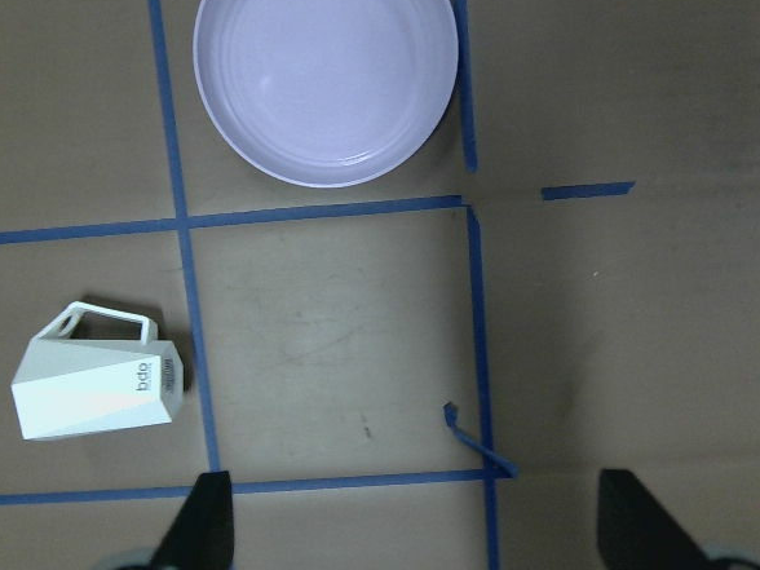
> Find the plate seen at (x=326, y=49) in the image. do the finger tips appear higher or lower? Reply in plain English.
The finger tips are lower in the image.
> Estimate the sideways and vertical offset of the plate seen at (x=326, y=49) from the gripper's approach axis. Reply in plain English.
The in-plane displacement from the gripper axis to the plate seen at (x=326, y=49) amounts to 4.8 centimetres left and 18.9 centimetres up.
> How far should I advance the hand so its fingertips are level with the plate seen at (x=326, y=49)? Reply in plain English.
In the gripper's forward direction, the gap from the tips to the plate seen at (x=326, y=49) measures 32.6 centimetres.
